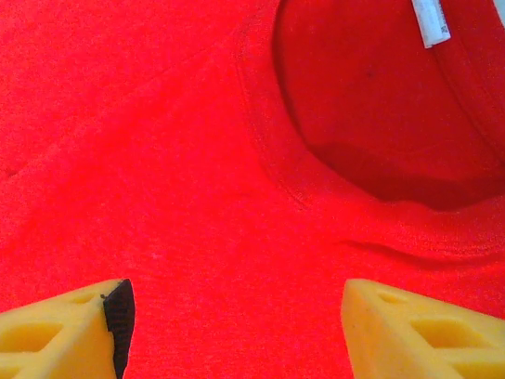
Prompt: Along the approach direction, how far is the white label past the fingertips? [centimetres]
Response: 11.5

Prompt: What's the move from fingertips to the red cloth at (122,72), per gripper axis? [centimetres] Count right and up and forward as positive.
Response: [-7.0, +2.2, +16.0]

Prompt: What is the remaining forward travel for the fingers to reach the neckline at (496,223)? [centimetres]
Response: 5.0

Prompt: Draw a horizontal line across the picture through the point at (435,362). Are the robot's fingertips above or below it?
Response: above

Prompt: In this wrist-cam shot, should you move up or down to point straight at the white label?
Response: up

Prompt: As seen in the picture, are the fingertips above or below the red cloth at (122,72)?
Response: below

